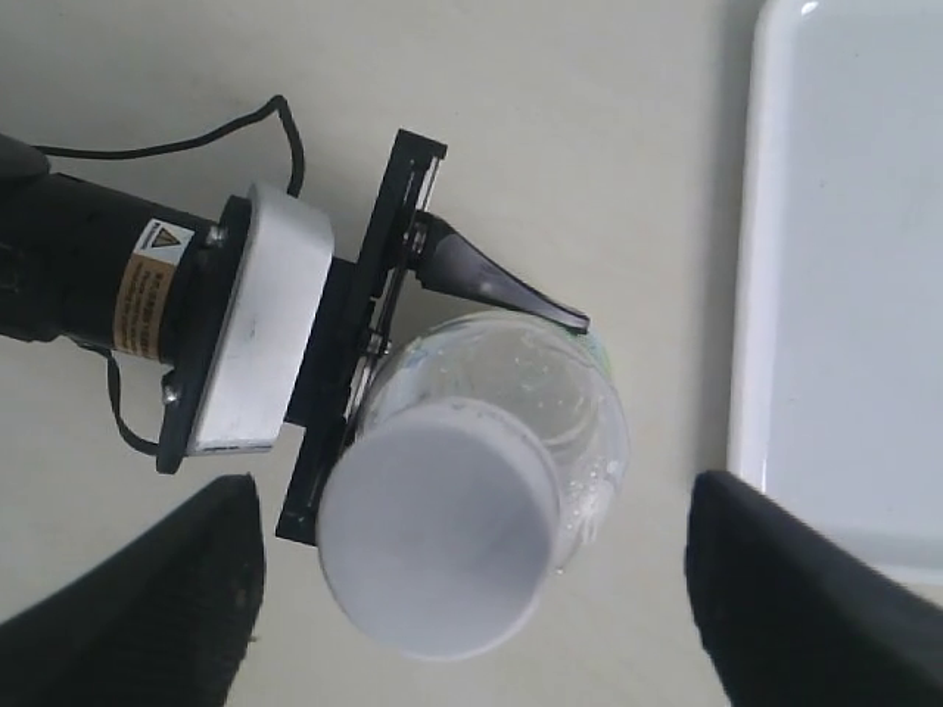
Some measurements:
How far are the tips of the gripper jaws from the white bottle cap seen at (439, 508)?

approximately 1.0 cm

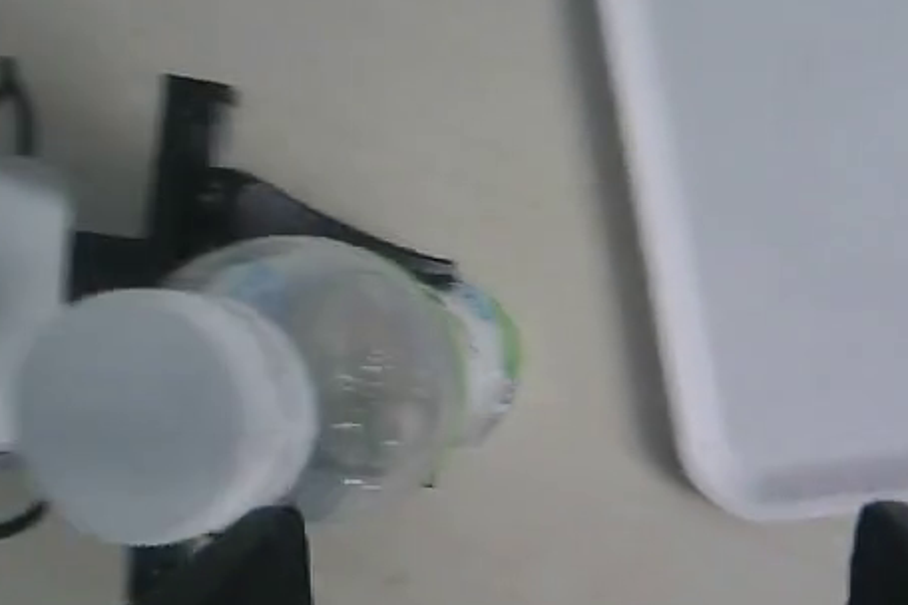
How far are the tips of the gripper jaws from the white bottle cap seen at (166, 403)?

approximately 6.9 cm

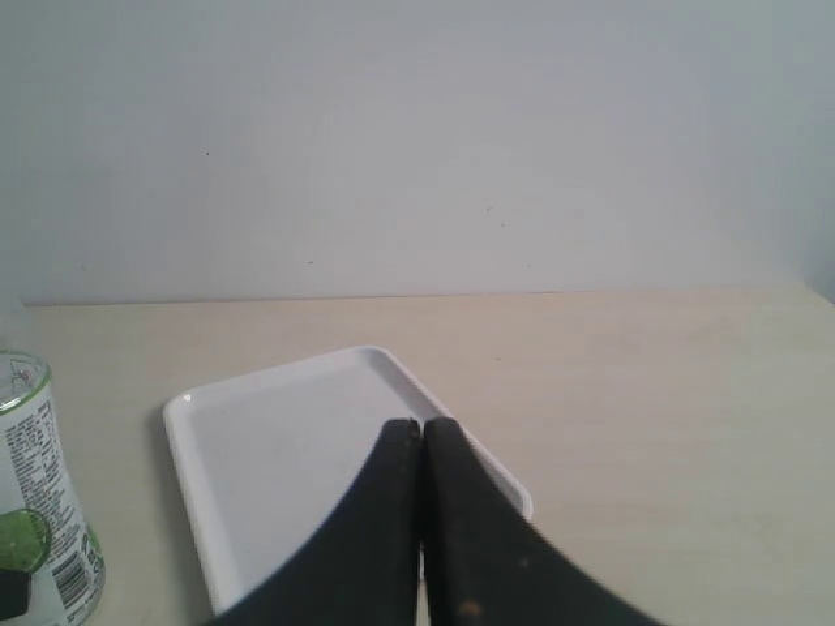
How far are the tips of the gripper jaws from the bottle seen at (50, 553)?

approximately 26.8 cm

